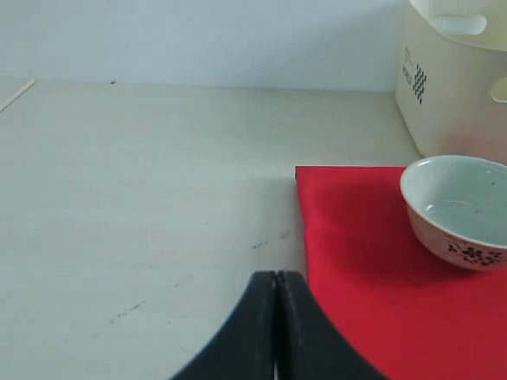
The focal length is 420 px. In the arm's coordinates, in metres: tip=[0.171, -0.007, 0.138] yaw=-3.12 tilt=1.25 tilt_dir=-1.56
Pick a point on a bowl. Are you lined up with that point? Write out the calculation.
Bowl: at (478, 210)
Where the gripper would land if lowered straight down: below the image
Error right in the image ≈ 0.191 m
Error up in the image ≈ 0.223 m
Image right, in the arm's axes = (cos(yaw), sin(yaw)) = (cos(-3.12), sin(-3.12)) = (-1.000, -0.022)
Image up, in the arm's axes = (-sin(yaw), cos(yaw)) = (0.022, -1.000)
Move = error right × image right + error up × image up = 0.191 × (-1.000, -0.022) + 0.223 × (0.022, -1.000) = (-0.186, -0.227) m
New position = tip + move = (0.171, -0.007) + (-0.186, -0.227) = (-0.015, -0.234) m
Length of the move = √((-0.186)² + (-0.227)²) = 0.293 m
Lined up (within 0.02 m)? 0.293 ≥ 0.02, so no
